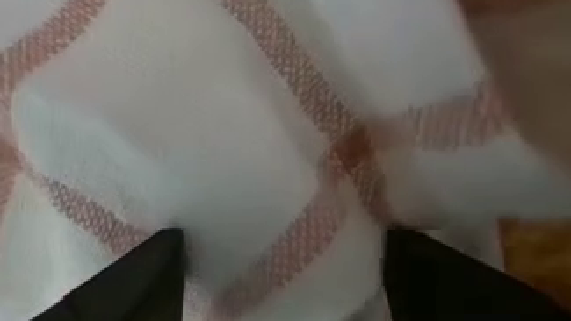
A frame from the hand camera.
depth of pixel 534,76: 94 mm.
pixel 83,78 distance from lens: 100 mm.
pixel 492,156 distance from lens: 96 mm.
